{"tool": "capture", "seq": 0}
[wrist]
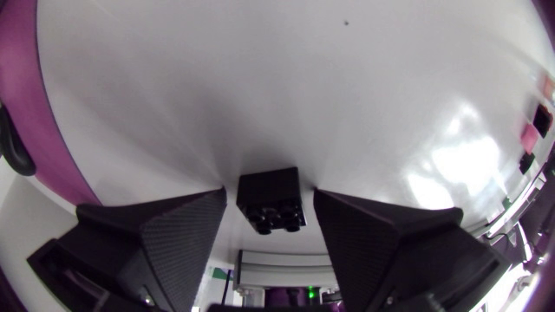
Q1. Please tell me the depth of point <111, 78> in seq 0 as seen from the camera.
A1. Approx. 3 in.

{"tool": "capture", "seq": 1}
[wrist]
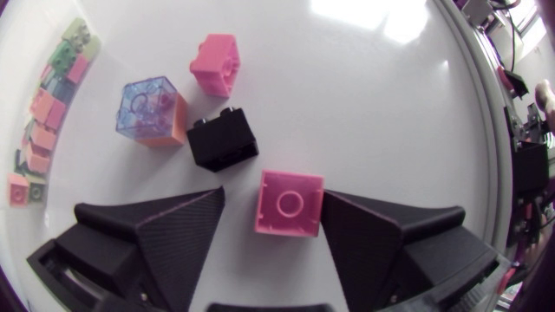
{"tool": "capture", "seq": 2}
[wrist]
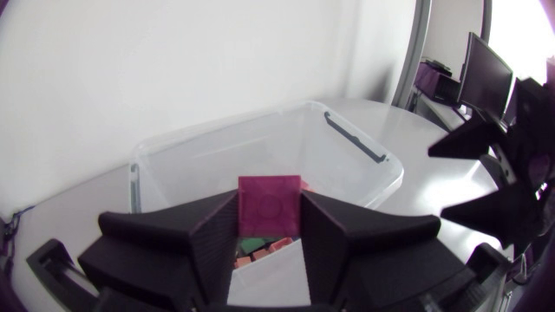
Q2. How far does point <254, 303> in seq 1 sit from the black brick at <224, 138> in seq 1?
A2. Approx. 4 in.

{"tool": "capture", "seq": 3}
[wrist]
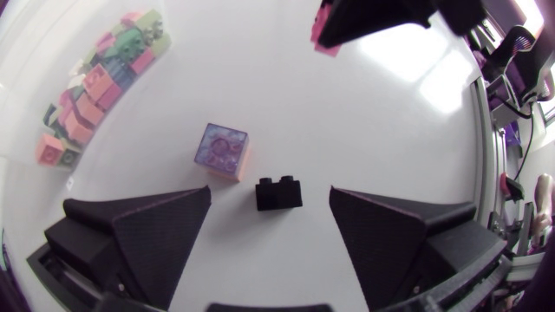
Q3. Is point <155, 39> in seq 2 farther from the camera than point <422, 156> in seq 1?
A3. Yes.

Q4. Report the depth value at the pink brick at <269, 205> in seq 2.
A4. Approx. 3 in.

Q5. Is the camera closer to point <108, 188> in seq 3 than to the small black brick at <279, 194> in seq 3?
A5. No.

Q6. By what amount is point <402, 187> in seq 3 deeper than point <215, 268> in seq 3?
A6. Approx. 1 in.

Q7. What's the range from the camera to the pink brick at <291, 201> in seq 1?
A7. Approx. 4 in.

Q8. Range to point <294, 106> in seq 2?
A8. Approx. 12 in.

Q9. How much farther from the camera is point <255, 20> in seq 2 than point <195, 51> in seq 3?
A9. 9 in.

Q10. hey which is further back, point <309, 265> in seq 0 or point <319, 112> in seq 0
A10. Point <309, 265> in seq 0.

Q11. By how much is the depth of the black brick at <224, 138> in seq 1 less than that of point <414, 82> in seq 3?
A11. 5 in.

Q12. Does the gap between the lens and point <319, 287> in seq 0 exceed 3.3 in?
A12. Yes.

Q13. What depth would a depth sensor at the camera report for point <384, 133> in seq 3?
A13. Approx. 7 in.

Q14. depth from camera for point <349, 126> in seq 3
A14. Approx. 7 in.

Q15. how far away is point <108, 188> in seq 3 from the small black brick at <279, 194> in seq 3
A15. Approx. 7 in.

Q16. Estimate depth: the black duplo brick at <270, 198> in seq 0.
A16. Approx. 4 in.

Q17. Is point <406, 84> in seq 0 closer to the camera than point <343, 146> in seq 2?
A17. Yes.

